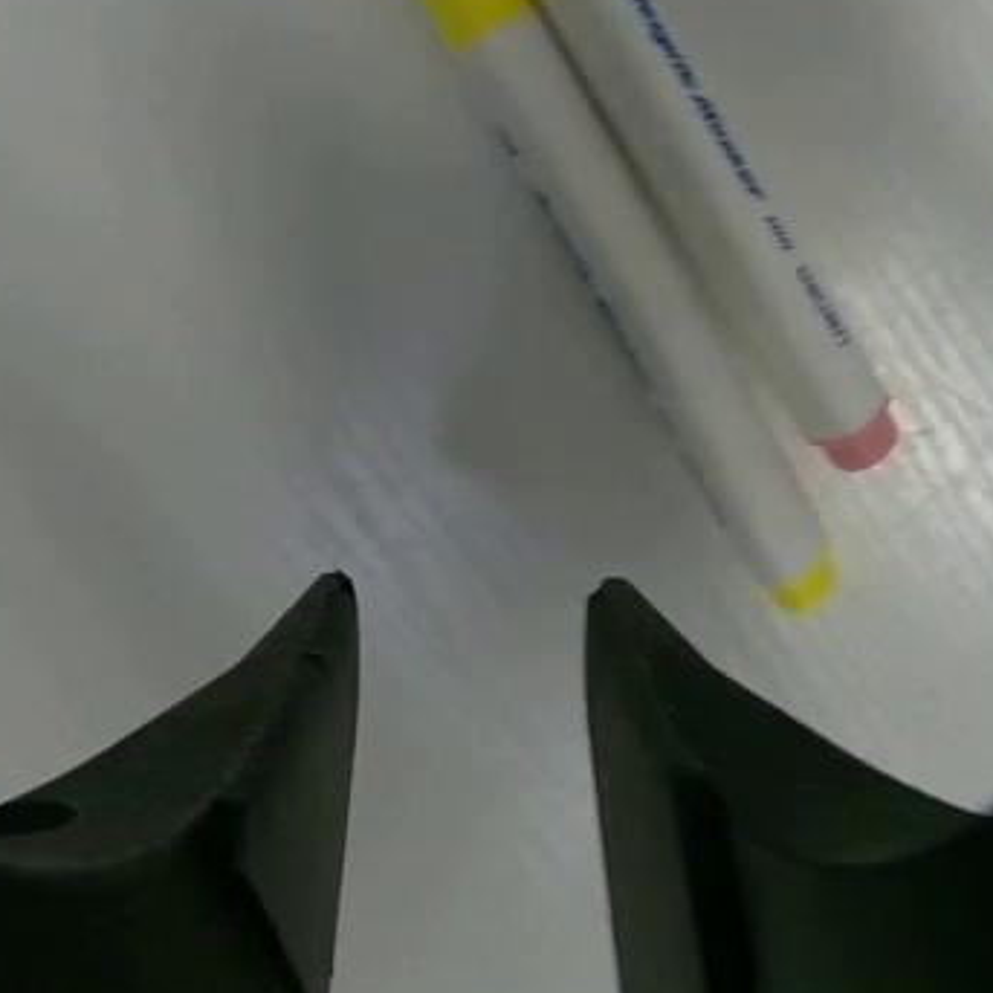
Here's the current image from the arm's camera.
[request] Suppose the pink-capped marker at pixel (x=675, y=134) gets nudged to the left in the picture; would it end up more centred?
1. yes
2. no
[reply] 1.
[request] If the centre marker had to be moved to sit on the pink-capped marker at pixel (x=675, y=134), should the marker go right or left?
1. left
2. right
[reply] 2.
